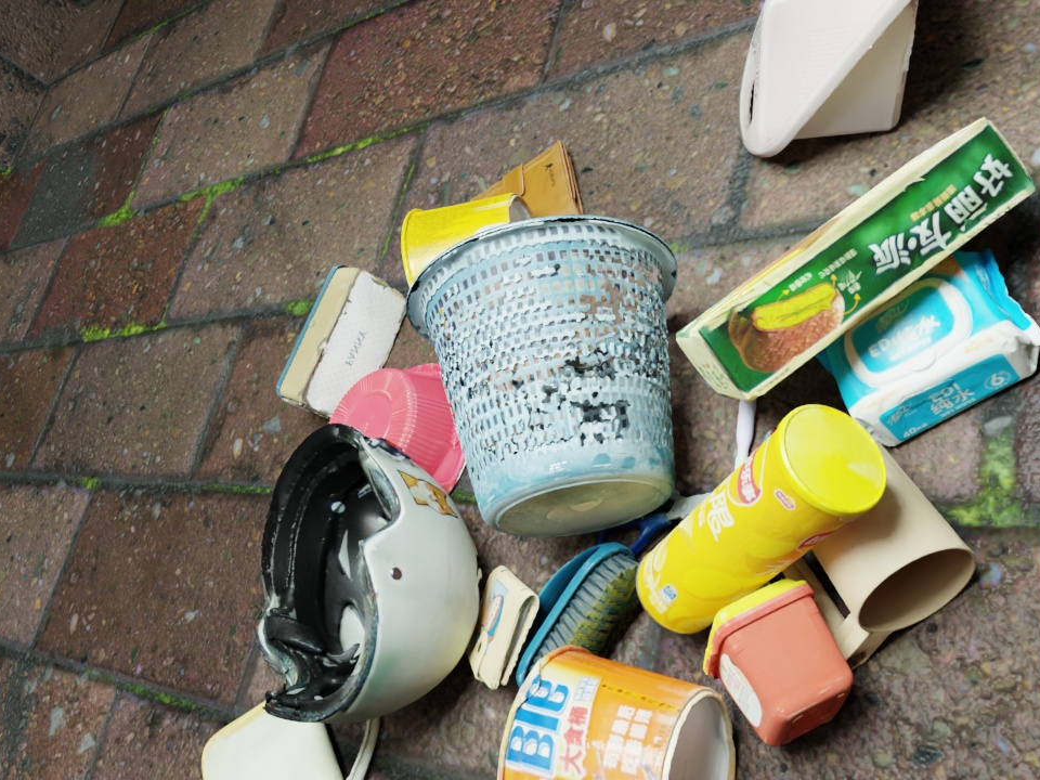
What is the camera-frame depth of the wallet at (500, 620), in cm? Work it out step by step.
Edges: (519, 579), (478, 680)
True size parallel to the image plane ~ 9.1 cm
Size in the image = sqrt((519 - 478)**2 + (680 - 579)**2) = 109 px
Focal length ~ 990 px
Depth = focal length * true size / size in the image = 990 * 9.1 / 109 = 82.7 cm
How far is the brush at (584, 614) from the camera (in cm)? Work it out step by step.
Edges: (625, 546), (519, 686)
True size parallel to the image plane ~ 14.1 cm
Size in the image = sqrt((625 - 519)**2 + (686 - 546)**2) = 176 px
Depth = focal length * true size / size in the image = 990 * 14.1 / 176 = 79.3 cm
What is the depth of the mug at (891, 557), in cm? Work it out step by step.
Edges: (823, 618), (944, 518)
True size parallel to the image plane ~ 10.6 cm
Size in the image = sqrt((944 - 823)**2 + (618 - 518)**2) = 157 px
Depth = focal length * true size / size in the image = 990 * 10.6 / 157 = 66.8 cm
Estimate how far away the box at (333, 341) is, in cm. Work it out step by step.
Edges: (378, 277), (313, 413)
True size parallel to the image plane ~ 16.9 cm
Size in the image = sqrt((378 - 313)**2 + (413 - 277)**2) = 151 px
Depth = focal length * true size / size in the image = 990 * 16.9 / 151 = 110.8 cm
